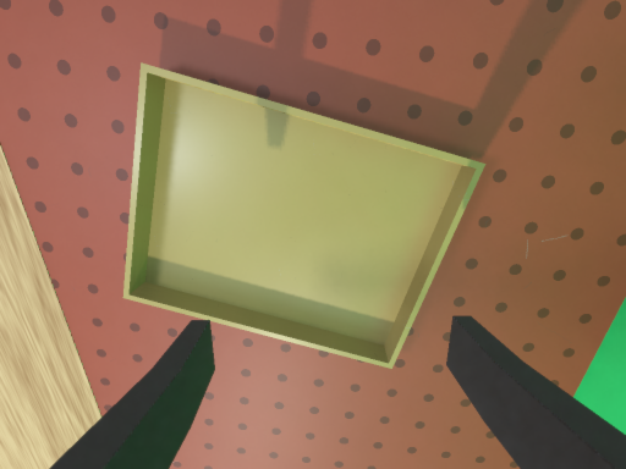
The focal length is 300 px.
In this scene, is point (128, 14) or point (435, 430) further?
point (435, 430)

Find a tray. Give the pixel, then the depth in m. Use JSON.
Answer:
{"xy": [285, 218], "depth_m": 0.177}

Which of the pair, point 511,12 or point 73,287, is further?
point 73,287

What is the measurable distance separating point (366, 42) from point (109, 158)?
0.514ft

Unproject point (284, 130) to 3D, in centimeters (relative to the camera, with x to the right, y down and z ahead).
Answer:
(-1.6, -5.7, 16.2)

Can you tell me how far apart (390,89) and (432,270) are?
0.326ft

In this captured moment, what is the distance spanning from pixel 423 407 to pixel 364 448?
61 mm

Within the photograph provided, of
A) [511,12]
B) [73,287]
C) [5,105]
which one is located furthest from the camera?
[73,287]

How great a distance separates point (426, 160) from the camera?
163 millimetres

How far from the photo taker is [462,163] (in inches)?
5.76

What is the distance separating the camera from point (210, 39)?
153 millimetres

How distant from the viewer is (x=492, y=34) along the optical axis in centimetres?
14.6

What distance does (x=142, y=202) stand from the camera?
16.7 centimetres

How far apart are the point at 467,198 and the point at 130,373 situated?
26.0 cm

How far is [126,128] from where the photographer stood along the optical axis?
0.169 metres

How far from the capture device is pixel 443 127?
0.525ft

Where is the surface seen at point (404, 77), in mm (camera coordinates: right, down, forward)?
(47, -81, 153)

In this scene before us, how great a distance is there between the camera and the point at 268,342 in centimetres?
21.0
